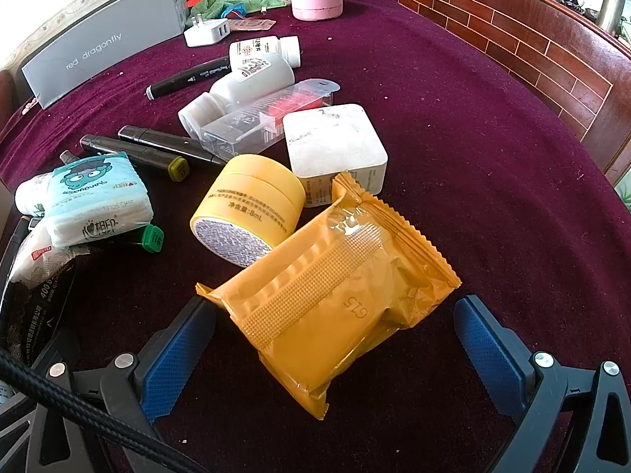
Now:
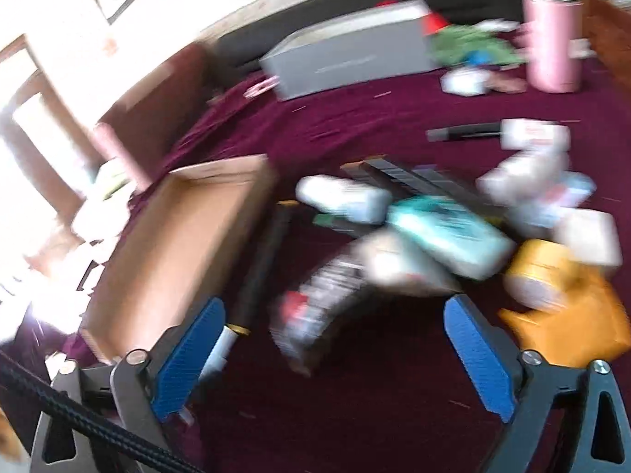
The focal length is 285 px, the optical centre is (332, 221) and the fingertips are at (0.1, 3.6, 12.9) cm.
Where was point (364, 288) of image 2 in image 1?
[8, 287]
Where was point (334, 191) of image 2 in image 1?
[30, 188]
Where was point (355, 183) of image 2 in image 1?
[52, 172]
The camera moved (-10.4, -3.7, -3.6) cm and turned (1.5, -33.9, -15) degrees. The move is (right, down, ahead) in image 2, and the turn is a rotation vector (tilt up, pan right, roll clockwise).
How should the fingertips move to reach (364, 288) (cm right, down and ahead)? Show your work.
Match in image 1: (8, 287)
Lens distortion: too large to triangulate
Depth by eye ≈ 17.4 cm
Right of the camera = (x − centre x) × depth ÷ focal length = (364 − 332) × 17.4 ÷ 285 = 2.0 cm
Down from the camera = (y − centre y) × depth ÷ focal length = (288 − 221) × 17.4 ÷ 285 = 4.1 cm
Offset = (right, down, depth) − fingertips = (2.0, 4.1, 17.4) − (0.1, 3.6, 12.9) = (1.9, 0.5, 4.5) cm
Is that point where the fingertips would close? no
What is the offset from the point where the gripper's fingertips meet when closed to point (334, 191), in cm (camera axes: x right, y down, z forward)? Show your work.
Match in image 1: (30, 188)
Lens distortion: too large to triangulate
Depth by eye ≈ 24.6 cm
Right of the camera = (x − centre x) × depth ÷ focal length = (334 − 332) × 24.6 ÷ 285 = 0.2 cm
Down from the camera = (y − centre y) × depth ÷ focal length = (191 − 221) × 24.6 ÷ 285 = -2.6 cm
Offset = (right, down, depth) − fingertips = (0.2, -2.6, 24.6) − (0.1, 3.6, 12.9) = (0.1, -6.2, 11.7) cm
Is that point where the fingertips would close? no
